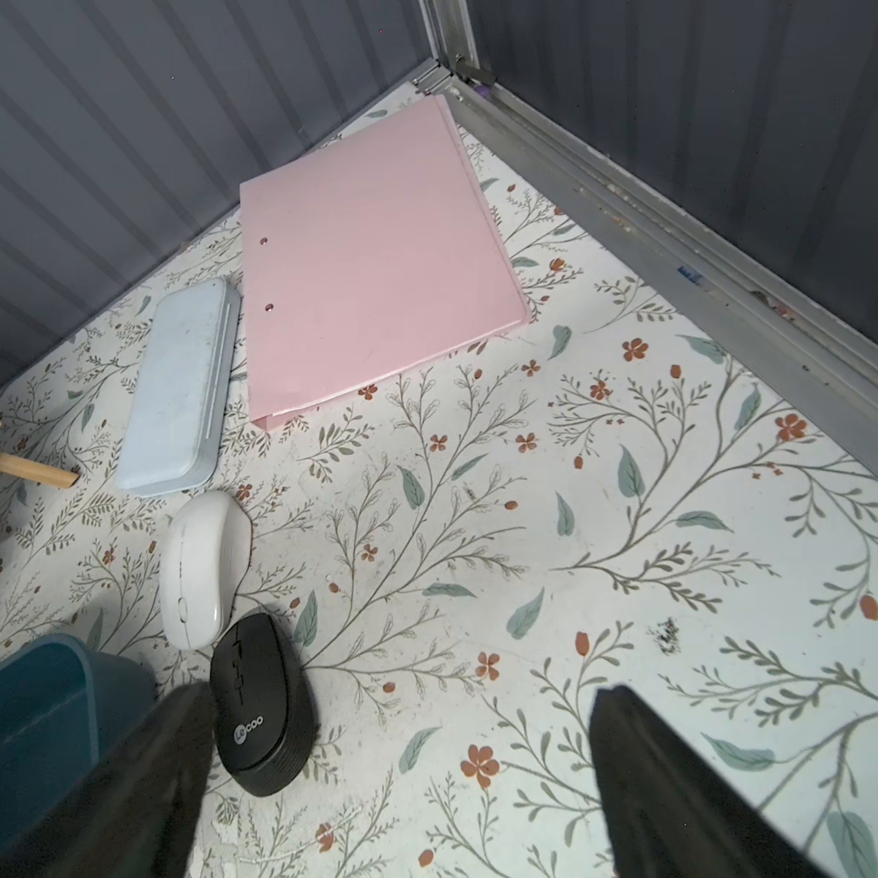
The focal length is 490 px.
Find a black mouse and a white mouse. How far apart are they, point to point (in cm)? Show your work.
Black mouse: at (263, 729), depth ~ 28.9 cm
White mouse: at (205, 556), depth ~ 35.9 cm
Gap across the image ~ 10.0 cm
Depth gap = 35.9 - 28.9 = 7.0 cm
Total distance = sqrt(gap across the image**2 + depth gap**2) = sqrt(10.0**2 + 7.0**2) = 12.2 cm
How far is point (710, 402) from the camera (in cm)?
30.3
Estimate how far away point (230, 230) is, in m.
0.576
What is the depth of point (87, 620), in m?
0.414
